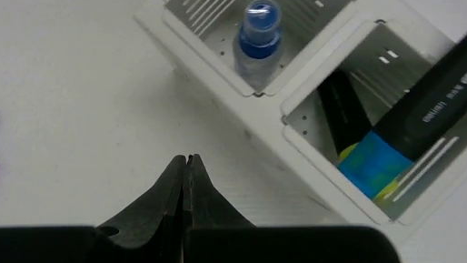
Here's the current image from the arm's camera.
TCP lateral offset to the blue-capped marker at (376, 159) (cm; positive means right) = 9.6
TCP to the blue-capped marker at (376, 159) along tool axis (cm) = 2.0
